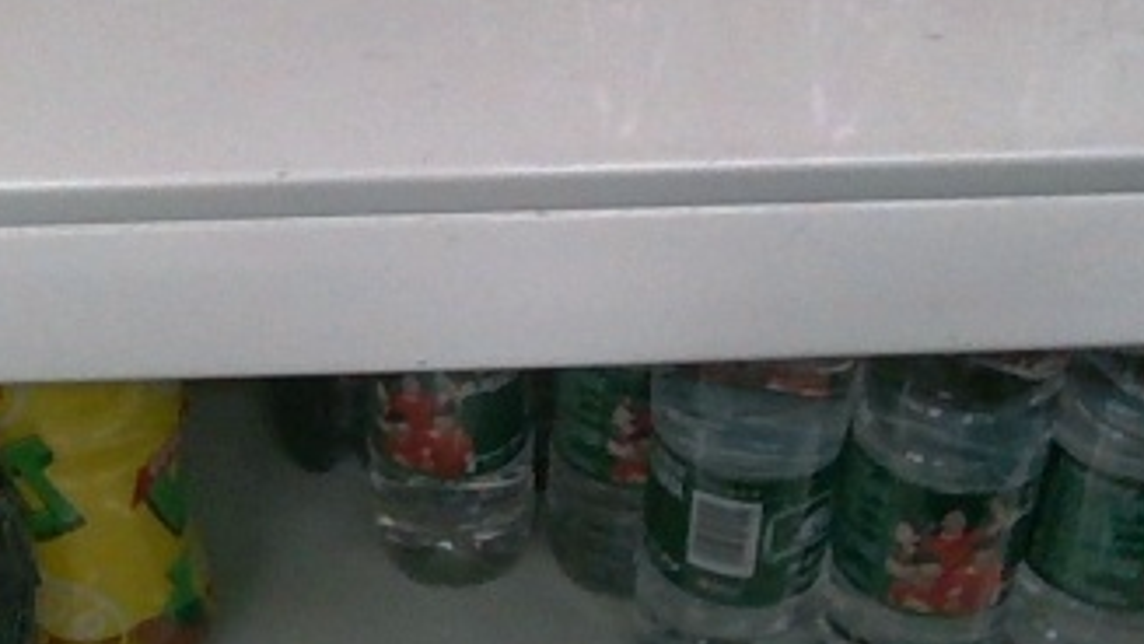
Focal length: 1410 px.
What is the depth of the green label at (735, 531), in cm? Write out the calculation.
Physical span ≈ 5.8 cm
Endpoints: (645, 512), (820, 549)
Span in pixels = √((820 − 645)² + (549 − 512)²) = 179 px
Distance = focal length × physical span ÷ span in pixels = 1410 × 5.8 ÷ 179 = 45.7 cm
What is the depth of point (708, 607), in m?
0.472
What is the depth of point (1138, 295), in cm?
25.2
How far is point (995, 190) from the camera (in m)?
0.246
